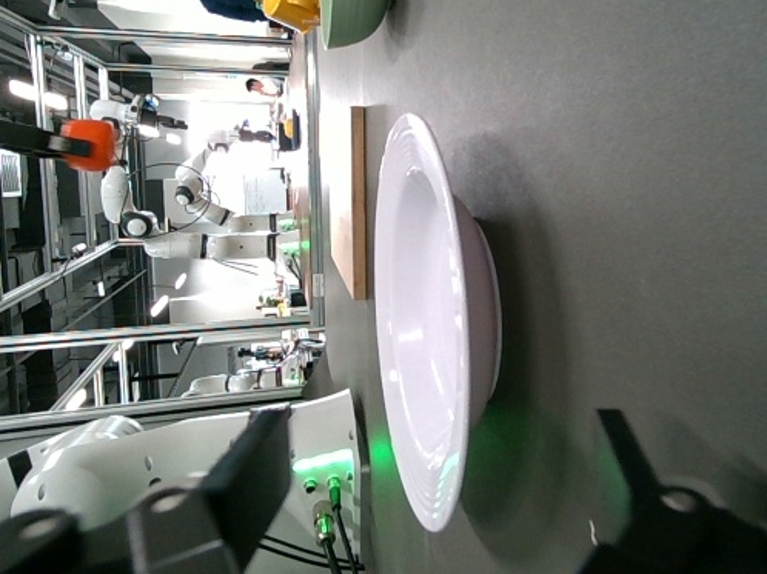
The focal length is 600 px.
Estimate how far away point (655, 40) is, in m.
0.169
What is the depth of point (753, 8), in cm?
13.4
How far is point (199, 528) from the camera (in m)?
0.104
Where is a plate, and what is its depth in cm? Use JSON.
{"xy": [433, 260], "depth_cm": 37.1}
